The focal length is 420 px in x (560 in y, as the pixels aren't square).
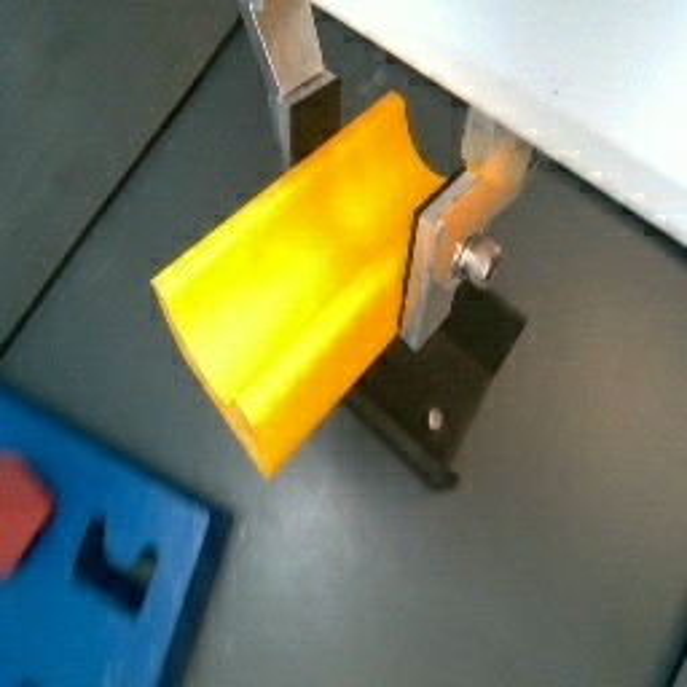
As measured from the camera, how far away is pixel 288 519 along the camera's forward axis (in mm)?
304

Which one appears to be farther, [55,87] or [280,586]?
[55,87]

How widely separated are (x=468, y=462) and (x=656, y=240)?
200mm

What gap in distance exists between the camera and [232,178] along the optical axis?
1.198 feet

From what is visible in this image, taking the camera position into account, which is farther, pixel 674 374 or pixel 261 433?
pixel 674 374

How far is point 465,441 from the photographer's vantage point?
30.5 centimetres

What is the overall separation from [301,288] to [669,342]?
314mm

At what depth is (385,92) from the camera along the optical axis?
14.65 inches

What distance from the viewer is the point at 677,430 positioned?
29.5cm

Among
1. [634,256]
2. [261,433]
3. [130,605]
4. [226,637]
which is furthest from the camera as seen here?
[634,256]

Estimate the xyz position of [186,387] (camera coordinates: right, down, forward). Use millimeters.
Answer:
(-117, 24, 330)

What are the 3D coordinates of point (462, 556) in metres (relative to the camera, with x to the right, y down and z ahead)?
(0.088, 0.109, 0.289)

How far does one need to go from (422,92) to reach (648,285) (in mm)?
216

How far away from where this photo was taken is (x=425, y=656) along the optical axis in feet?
0.914

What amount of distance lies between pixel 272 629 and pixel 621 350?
0.295m

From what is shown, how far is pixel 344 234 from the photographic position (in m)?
0.140

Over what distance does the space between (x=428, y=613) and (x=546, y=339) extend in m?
0.173

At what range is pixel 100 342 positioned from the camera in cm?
34.3

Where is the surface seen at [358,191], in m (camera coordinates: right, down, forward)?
(0.008, -0.041, 0.150)

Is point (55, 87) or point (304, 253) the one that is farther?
point (55, 87)

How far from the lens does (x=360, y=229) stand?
142 mm

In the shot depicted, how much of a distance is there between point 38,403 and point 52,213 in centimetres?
11.8

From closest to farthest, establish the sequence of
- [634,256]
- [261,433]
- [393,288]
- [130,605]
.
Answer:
[261,433]
[393,288]
[130,605]
[634,256]
